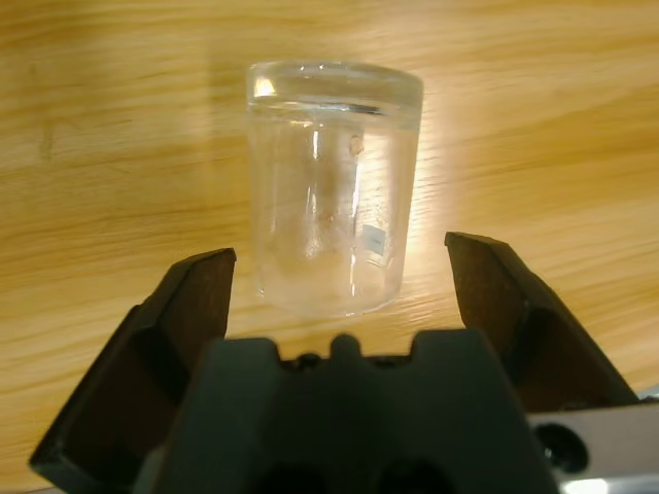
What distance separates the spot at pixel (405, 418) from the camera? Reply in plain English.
From the lens, the spot at pixel (405, 418) is about 4.4 centimetres away.

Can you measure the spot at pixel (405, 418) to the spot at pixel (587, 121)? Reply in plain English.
The distance of the spot at pixel (405, 418) from the spot at pixel (587, 121) is about 21.9 centimetres.

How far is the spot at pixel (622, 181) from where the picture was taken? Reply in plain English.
From where the picture was taken, the spot at pixel (622, 181) is about 20.3 centimetres away.

